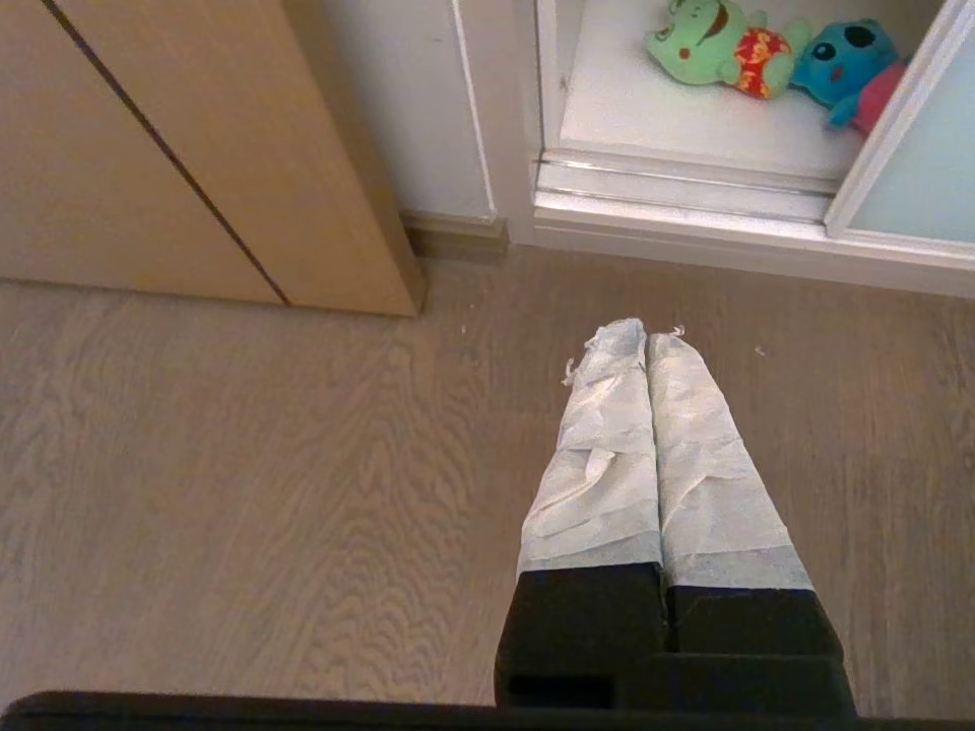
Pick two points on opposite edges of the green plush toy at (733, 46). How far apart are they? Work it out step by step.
True span ≈ 17.7 cm
Endpoints: (657, 32), (795, 59)
Span in the image = √((795 − 657)² + (59 − 32)²) = 141 px
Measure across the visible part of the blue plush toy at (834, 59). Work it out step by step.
True span ≈ 9.2 cm
Endpoints: (810, 41), (867, 84)
Span in the image = √((867 − 810)² + (84 − 41)²) = 71 px
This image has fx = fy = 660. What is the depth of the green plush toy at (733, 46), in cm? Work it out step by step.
Distance = focal length × true span / span in the image = 660 × 17.7 / 141 = 82.9 cm
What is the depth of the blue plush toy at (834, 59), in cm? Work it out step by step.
Distance = focal length × true span / span in the image = 660 × 9.2 / 71 = 85.5 cm
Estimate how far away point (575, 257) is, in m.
0.878
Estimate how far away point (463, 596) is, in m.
0.703
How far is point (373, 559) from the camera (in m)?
0.717
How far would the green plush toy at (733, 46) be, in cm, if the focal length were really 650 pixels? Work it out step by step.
Distance = focal length × true span / span in the image = 650 × 17.7 / 141 = 81.6 cm
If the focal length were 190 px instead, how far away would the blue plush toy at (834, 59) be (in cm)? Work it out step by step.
Distance = focal length × true span / span in the image = 190 × 9.2 / 71 = 24.6 cm
